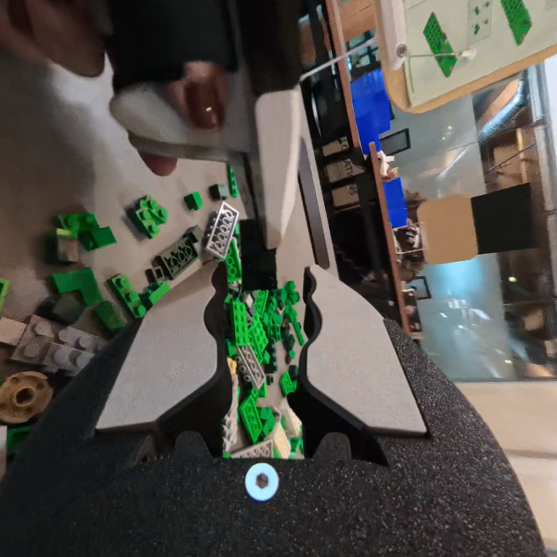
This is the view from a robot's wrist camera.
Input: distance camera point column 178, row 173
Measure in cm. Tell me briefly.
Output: Estimated at 19.1 cm.
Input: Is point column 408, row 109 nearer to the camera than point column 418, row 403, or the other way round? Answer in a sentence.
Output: Point column 418, row 403 is nearer the lens.
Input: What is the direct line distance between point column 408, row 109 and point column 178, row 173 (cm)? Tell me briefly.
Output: Best guess: 33.8 cm.
